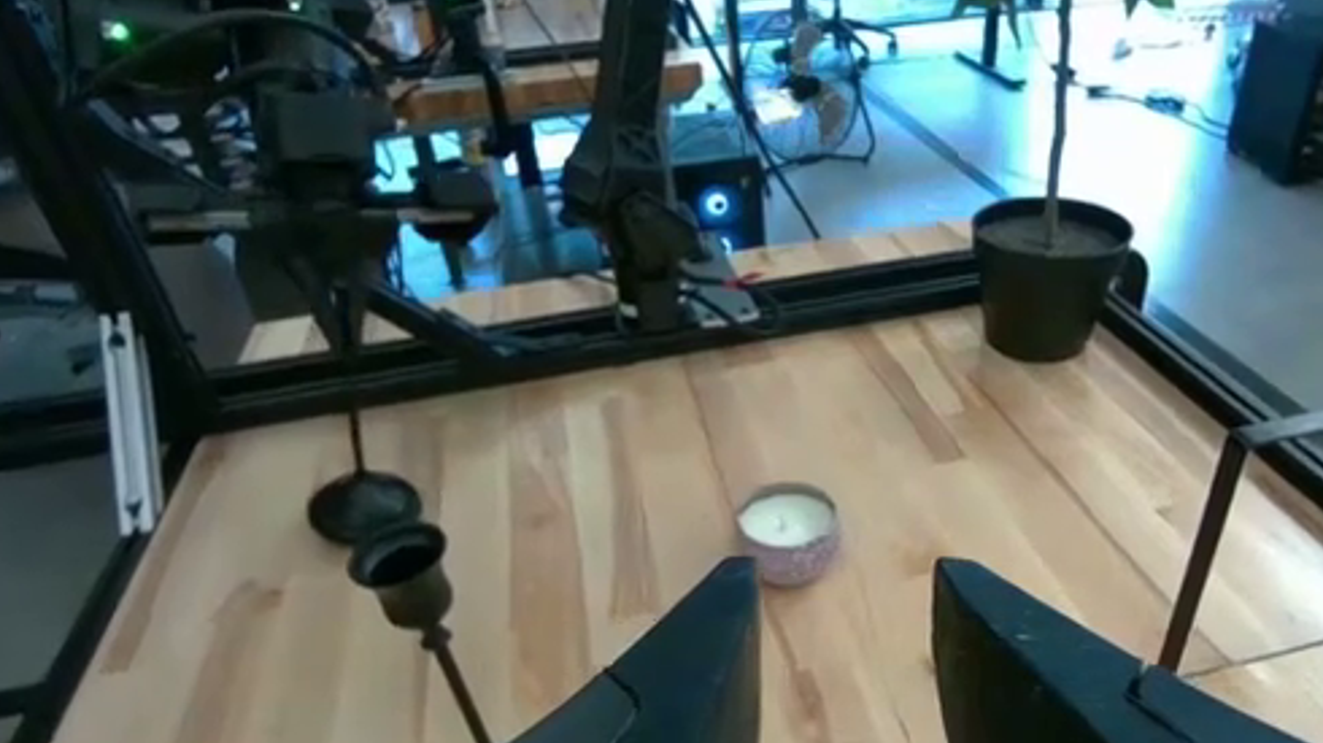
Q: Is the candle at 789,517 or the matte black candlestick holder at 398,555 the nearer one?
A: the matte black candlestick holder
Q: To grasp the candle at 789,517, what opening width is needed? Roughly is fine. Don't use digits.
A: five centimetres
Q: Give the 3D distance separating the candle at 789,517 and the matte black candlestick holder at 398,555. Roughly is fine. Don't use digits.
A: twenty-five centimetres
